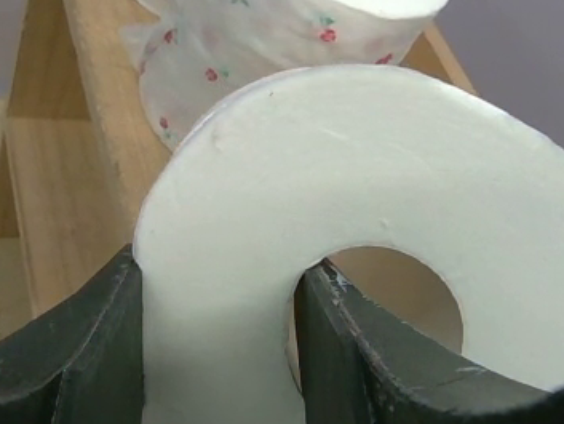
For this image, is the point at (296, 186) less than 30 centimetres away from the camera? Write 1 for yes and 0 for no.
1
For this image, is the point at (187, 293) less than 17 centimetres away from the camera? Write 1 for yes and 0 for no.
1
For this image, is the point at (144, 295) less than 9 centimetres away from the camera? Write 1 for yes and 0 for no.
0
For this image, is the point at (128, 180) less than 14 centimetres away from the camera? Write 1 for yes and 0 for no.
0
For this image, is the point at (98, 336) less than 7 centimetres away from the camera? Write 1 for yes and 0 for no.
0
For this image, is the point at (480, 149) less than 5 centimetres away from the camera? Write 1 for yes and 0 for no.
0
